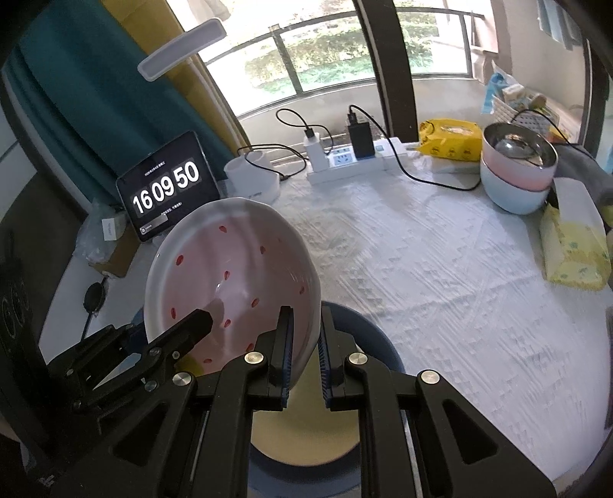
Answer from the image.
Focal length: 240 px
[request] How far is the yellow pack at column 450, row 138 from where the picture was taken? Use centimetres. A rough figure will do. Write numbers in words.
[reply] Twenty-nine centimetres.
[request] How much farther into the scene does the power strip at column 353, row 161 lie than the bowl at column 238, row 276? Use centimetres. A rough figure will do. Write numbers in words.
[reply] Twenty-two centimetres.
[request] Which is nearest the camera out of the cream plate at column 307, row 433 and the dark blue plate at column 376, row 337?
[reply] The dark blue plate.
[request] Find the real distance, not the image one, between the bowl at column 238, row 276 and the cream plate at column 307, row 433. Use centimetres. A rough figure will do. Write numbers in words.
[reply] Seventeen centimetres.
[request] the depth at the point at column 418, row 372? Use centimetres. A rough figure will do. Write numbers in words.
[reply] Nineteen centimetres.
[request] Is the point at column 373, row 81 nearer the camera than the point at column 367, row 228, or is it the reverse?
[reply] The point at column 367, row 228.
